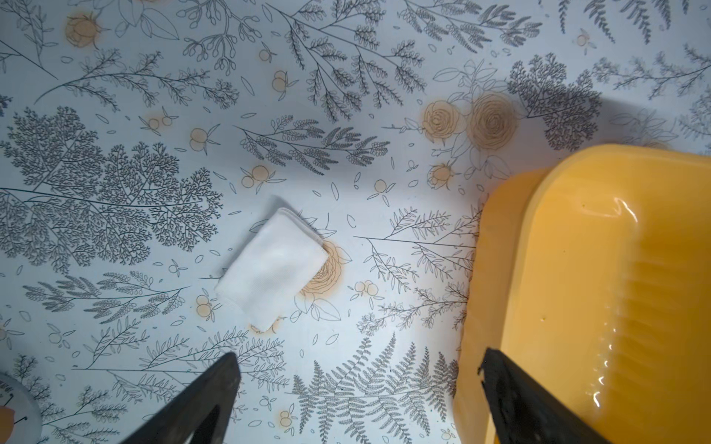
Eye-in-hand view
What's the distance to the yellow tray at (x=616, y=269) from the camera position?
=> 21.3 centimeters or so.
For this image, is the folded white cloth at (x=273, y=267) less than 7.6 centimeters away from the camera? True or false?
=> false
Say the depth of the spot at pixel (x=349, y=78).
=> 18.3 centimeters or so.
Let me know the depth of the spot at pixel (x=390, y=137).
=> It's about 19.0 centimeters away.
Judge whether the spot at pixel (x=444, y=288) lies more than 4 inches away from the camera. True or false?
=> true
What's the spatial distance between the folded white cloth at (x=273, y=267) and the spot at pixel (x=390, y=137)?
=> Approximately 12.5 centimeters.
